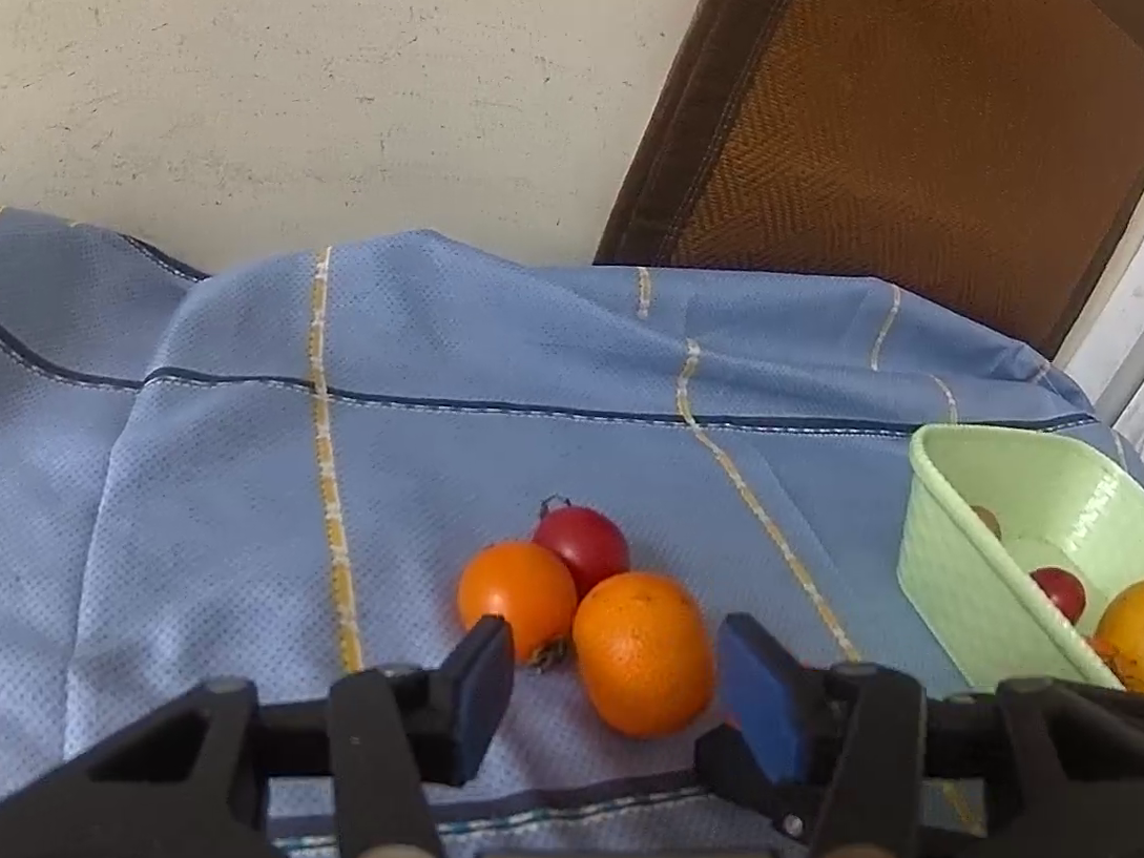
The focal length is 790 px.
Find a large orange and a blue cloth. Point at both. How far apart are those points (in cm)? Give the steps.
Large orange: at (639, 631), depth ≈ 17.2 cm
Blue cloth: at (67, 471), depth ≈ 18.1 cm
Difference in the image plane ≈ 16.5 cm
Depth difference = 18.1 - 17.2 = 0.9 cm
Straight-line distance = √(difference in the image plane² + depth difference²) = √(16.5² + 0.9²) = 16.5 cm
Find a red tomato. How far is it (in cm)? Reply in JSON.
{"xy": [593, 546], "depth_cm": 20.8}
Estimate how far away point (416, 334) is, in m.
0.292
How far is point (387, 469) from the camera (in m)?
0.237
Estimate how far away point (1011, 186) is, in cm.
40.2
